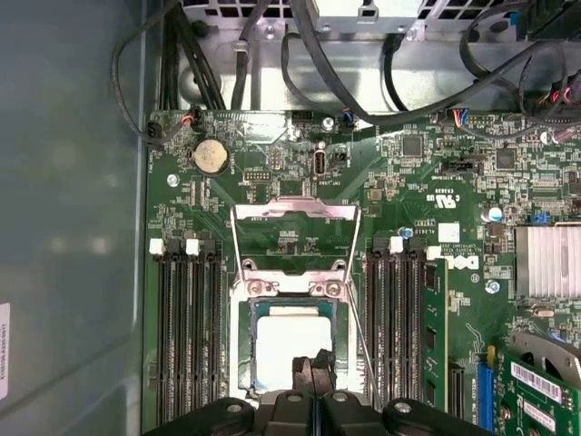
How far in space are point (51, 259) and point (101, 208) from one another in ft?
0.141

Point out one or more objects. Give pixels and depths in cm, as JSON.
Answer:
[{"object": "cpu", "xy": [288, 343], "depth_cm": 21.0}]

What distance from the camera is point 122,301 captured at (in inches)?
7.77

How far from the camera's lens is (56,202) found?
0.141 metres

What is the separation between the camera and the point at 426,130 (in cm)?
22.4

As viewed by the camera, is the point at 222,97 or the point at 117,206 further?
the point at 222,97

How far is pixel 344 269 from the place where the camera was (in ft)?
0.715

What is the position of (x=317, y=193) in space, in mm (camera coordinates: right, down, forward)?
(17, -19, 223)

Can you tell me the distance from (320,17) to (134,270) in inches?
6.56

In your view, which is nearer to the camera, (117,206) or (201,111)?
(117,206)

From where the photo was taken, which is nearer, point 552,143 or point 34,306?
point 34,306

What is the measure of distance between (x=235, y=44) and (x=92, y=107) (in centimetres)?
11.2

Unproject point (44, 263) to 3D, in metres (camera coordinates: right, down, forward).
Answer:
(-0.092, 0.015, 0.134)

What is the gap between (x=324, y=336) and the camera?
0.210 metres

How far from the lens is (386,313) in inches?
8.51

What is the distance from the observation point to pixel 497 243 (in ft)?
0.720

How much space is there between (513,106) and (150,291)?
10.40 inches

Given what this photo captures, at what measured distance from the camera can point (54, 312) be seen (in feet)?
0.458
